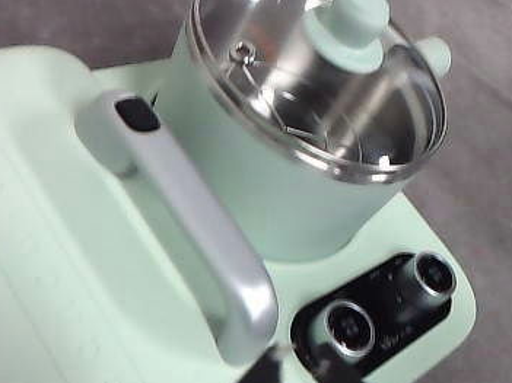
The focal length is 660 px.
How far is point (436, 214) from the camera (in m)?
0.568
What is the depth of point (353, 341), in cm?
35.8
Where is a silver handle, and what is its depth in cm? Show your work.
Location: (118, 127)
Edge pixels: (103, 93), (265, 345)
Size in pixels = sqrt((265 - 103)^2 + (345 - 93)^2) = 300 px
Physical size ≈ 13.9 cm
Depth = focal length * physical size / size in pixels = 660 * 13.9 / 300 = 30.6 cm
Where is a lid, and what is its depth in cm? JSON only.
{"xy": [307, 57], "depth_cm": 34.8}
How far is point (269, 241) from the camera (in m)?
0.367
